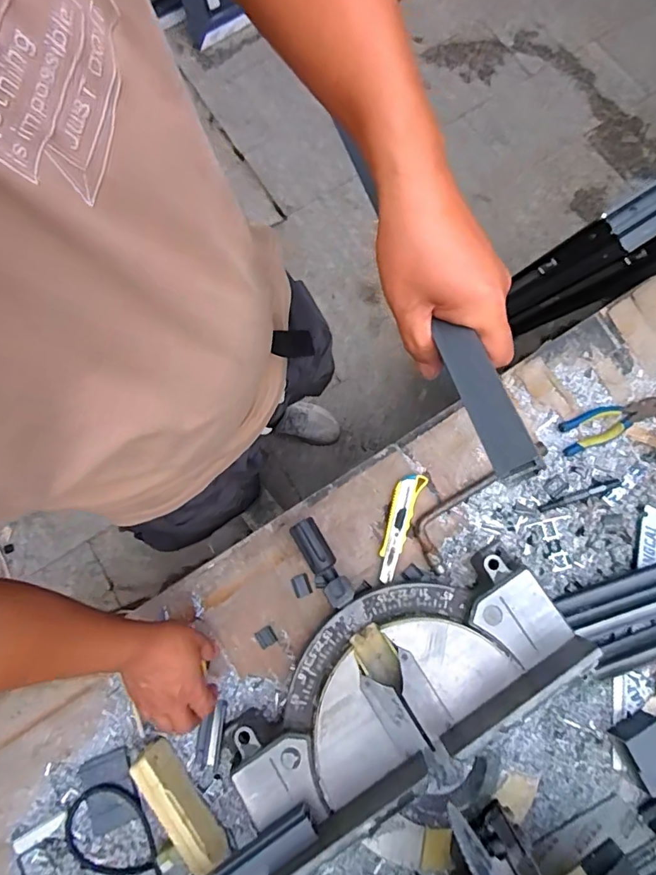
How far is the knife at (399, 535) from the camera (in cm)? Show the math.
Edges: (418, 473), (379, 582)
Real size across the line of sight ≈ 17.6 cm
Size in pixels = √((418 − 379)² + (582 − 473)²) = 116 px
Focal length ≈ 500 px
Distance = focal length × real size / size in pixels = 500 × 17.6 / 116 = 75.9 cm
